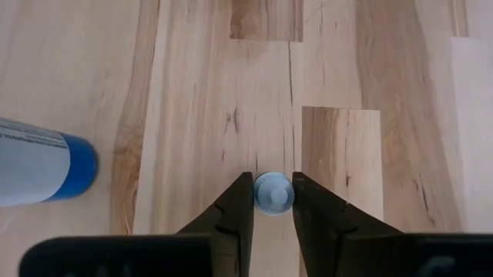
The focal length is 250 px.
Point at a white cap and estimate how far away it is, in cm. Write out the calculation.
Pixel: (273, 188)
Edge pixels: (274, 172), (274, 215)
Apparent span = 215 - 172 = 43 px
Actual span ≈ 1.7 cm
Depth = focal length * actual span / apparent span = 250 * 1.7 / 43 = 9.9 cm
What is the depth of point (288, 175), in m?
0.134
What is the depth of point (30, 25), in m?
0.149
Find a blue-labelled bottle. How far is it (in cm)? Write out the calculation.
Pixel: (48, 158)
Edge pixels: (48, 130), (48, 200)
Apparent span = 200 - 130 = 70 px
Actual span ≈ 3.1 cm
Depth = focal length * actual span / apparent span = 250 * 3.1 / 70 = 11.1 cm
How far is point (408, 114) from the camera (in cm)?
14.0
